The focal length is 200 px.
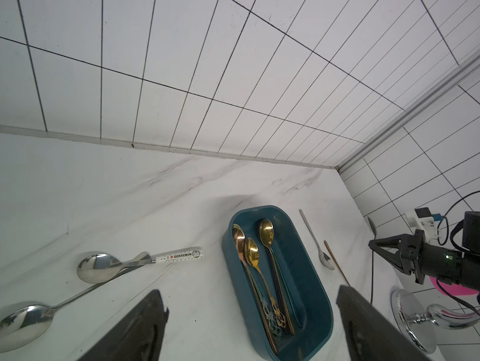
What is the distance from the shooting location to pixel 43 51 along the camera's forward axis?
28.5cm

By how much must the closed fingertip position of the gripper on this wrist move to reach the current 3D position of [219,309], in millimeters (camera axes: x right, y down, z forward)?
(-37, 153, 249)

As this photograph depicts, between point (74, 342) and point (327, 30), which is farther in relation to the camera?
point (327, 30)

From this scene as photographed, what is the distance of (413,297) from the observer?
603 millimetres

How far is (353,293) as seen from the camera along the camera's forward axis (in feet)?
0.257

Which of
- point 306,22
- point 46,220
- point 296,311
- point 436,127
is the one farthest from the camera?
point 436,127

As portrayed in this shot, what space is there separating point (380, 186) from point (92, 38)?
34.99 inches

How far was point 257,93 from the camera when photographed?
0.444 m

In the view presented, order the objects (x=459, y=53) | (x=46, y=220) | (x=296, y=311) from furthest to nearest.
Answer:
1. (x=459, y=53)
2. (x=296, y=311)
3. (x=46, y=220)

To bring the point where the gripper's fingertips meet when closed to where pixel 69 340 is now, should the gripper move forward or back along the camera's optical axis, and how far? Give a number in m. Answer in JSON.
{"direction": "forward", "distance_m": 0.151}

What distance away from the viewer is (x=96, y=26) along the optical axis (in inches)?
10.99

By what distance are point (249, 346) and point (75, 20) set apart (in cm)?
50.9

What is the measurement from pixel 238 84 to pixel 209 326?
0.411 meters

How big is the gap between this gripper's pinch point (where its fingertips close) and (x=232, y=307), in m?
0.304

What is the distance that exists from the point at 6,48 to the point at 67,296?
0.308m

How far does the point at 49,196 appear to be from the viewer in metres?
0.314

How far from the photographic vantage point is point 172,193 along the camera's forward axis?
0.416 m

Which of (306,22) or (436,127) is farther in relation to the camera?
(436,127)

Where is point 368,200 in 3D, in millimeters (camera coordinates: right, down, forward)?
(505, 75, 777)

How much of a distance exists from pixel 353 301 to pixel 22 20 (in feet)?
1.385

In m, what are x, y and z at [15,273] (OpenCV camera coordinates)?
(-0.272, 0.105, 0.255)

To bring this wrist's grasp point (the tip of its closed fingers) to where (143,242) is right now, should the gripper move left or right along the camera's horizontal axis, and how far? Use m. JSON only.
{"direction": "left", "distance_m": 0.163}

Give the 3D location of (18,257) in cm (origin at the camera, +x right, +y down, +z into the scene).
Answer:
(-27.8, 9.0, 26.4)

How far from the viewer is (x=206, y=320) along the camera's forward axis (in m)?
0.325

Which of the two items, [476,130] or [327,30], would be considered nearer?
[327,30]

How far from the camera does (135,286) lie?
30.4cm

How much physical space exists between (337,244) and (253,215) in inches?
12.80
